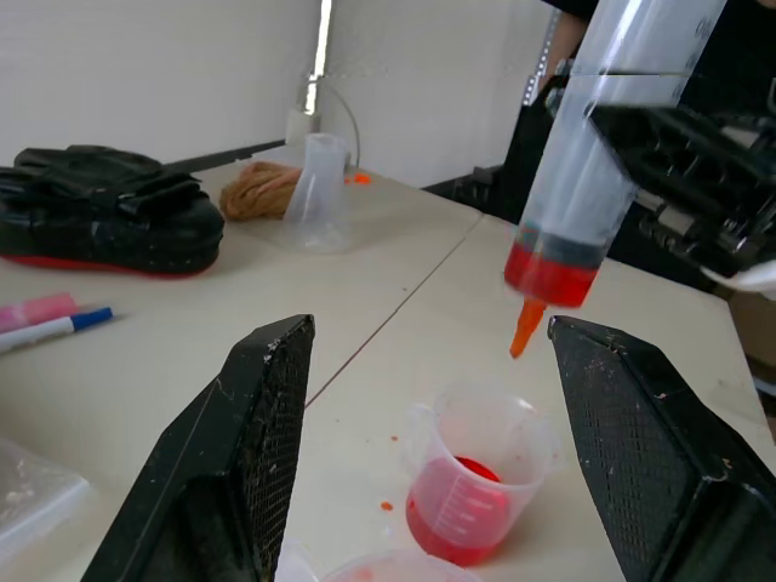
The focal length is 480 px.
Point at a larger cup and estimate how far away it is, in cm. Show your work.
Pixel: (483, 451)
Endpoints: (412, 531), (515, 398)
Apparent size = √((515 - 412)² + (531 - 398)²) = 168 px
Real size ≈ 10.2 cm
Depth = focal length × real size / apparent size = 480 × 10.2 / 168 = 29.1 cm
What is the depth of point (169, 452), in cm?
6.2
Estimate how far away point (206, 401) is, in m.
0.068
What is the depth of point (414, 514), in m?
0.288
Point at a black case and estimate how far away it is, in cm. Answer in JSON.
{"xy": [683, 494], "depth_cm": 6.0}
